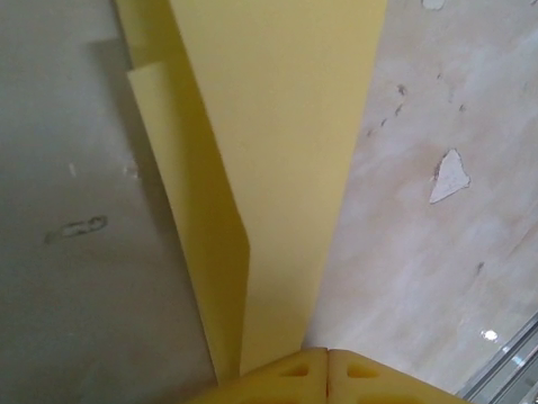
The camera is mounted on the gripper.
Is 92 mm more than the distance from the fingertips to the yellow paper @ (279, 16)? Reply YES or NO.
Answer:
YES
